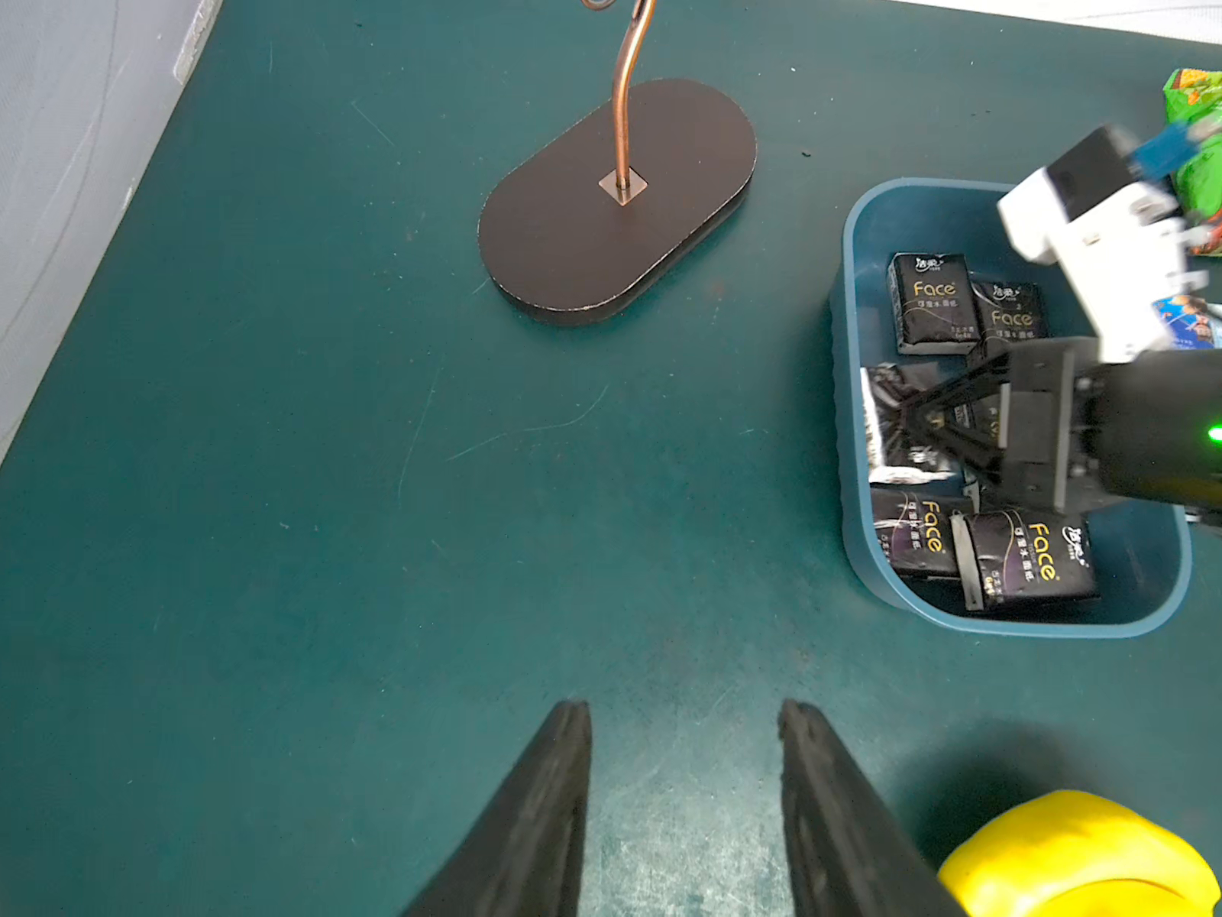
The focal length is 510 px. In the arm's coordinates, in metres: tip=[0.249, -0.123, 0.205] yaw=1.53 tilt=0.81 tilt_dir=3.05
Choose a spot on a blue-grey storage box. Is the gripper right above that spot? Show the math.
Blue-grey storage box: at (1033, 626)
Where the gripper would land: (667, 674)
Offset right in the picture ~ 0.164 m
Offset up in the picture ~ 0.022 m
Picture right, in the arm's axes = (cos(yaw), sin(yaw)) = (cos(1.53), sin(1.53)) = (0.041, 0.999)
Picture up, in the arm's axes = (-sin(yaw), cos(yaw)) = (-0.999, 0.041)
Move = offset right * picture right + offset up * picture up = 0.164 * (0.041, 0.999) + 0.022 * (-0.999, 0.041) = (-0.015, 0.165) m
New position = tip + move = (0.249, -0.123) + (-0.015, 0.165) = (0.234, 0.042) m
Distance to move = sqrt((-0.015)**2 + 0.165**2) = 0.166 m
Lined up (within 0.02 m)? 0.166 >= 0.02, so no
